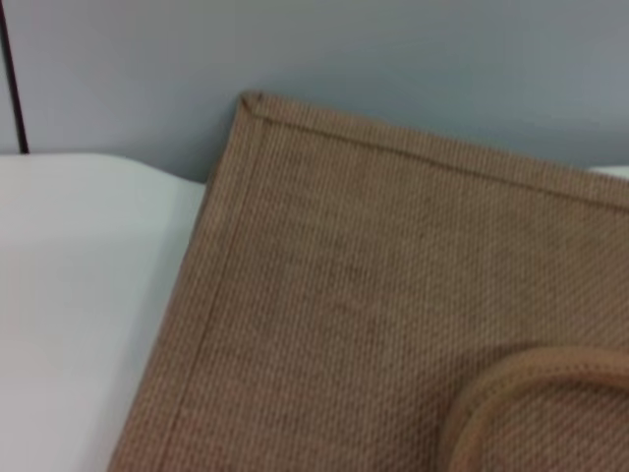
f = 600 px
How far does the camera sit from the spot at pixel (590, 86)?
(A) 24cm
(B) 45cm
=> (B)
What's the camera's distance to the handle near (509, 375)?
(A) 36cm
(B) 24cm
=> (A)
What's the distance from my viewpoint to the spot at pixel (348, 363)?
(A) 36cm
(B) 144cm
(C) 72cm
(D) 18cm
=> (A)
